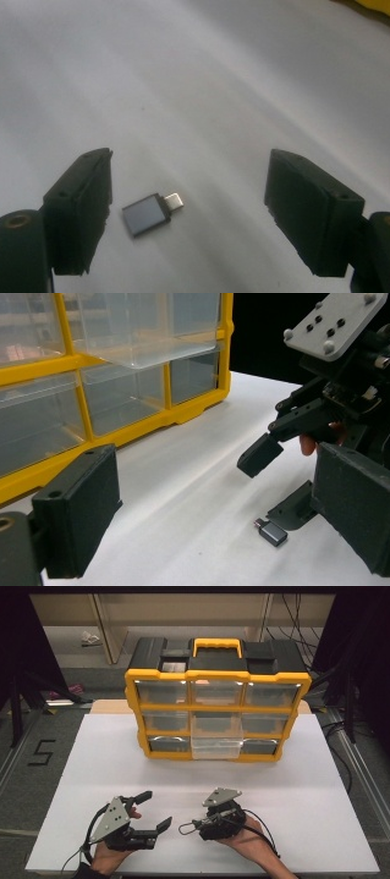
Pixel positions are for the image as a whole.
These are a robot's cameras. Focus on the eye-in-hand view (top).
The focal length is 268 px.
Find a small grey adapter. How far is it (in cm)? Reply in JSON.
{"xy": [150, 213], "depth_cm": 11.9}
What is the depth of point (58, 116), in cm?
14.8
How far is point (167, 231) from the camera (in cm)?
12.2
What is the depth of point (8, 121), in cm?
14.6
